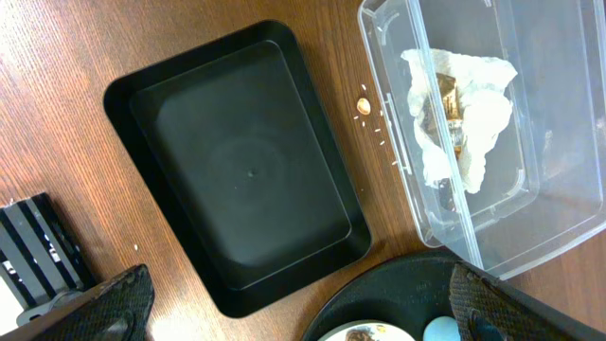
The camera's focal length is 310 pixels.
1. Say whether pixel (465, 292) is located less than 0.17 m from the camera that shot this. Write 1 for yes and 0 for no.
1
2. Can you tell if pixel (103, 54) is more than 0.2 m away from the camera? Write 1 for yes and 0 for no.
1
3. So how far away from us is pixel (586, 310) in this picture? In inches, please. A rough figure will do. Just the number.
20
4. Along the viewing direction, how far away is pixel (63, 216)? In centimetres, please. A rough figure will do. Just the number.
31
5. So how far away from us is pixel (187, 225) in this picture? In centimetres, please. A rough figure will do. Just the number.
34
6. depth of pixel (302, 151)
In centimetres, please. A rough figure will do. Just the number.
36
